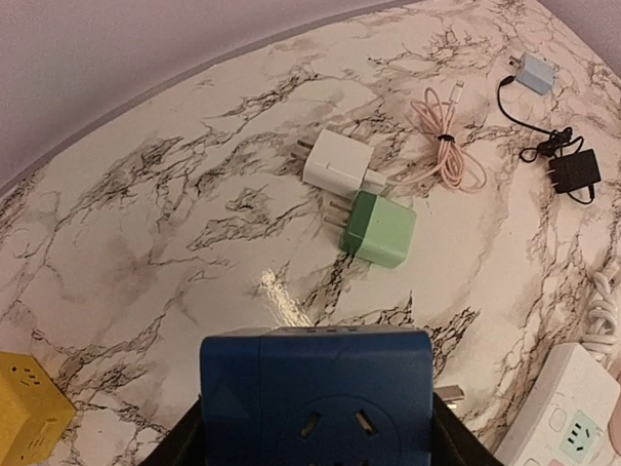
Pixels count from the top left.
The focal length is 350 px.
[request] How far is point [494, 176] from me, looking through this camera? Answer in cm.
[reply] Roughly 28.4 centimeters from the viewpoint.
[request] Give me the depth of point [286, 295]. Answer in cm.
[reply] The depth is 23.4 centimeters.
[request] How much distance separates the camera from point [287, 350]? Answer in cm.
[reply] Somewhere near 8.1 centimeters.
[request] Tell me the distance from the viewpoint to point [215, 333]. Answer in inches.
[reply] 8.7 inches, roughly.
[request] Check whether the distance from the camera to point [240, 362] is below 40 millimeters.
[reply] no
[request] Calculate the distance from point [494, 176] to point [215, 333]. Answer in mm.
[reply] roughly 269 millimeters
